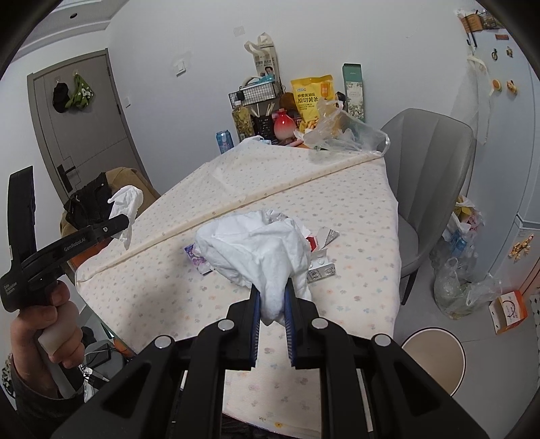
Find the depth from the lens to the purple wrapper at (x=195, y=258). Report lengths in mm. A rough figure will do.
Maybe 327 mm.
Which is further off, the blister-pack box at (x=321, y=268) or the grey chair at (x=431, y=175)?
I'd go with the grey chair.
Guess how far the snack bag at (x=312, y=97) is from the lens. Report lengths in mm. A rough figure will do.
I'd say 738 mm.
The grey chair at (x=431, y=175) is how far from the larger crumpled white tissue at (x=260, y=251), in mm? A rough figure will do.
Close to 759 mm.
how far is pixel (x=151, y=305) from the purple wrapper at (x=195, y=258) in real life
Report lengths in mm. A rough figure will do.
Somewhere around 114 mm.
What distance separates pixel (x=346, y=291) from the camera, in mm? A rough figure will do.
Pixel (x=346, y=291) sits about 247 mm away.
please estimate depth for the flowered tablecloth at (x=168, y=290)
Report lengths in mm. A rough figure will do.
The depth is 308 mm.
